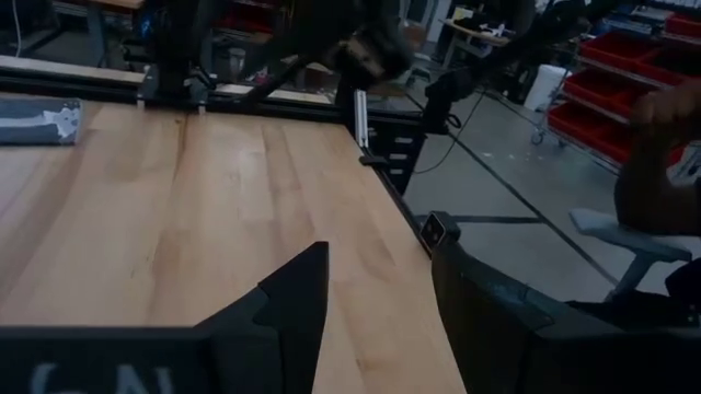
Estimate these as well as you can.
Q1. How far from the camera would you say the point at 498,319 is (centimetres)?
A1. 6.9 centimetres

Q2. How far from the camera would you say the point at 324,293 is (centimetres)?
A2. 9.7 centimetres

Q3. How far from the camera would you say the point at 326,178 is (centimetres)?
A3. 62.6 centimetres

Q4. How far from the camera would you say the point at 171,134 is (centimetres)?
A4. 63.2 centimetres

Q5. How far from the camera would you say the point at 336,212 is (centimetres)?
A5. 54.5 centimetres

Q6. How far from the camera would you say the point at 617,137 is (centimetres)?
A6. 327.7 centimetres

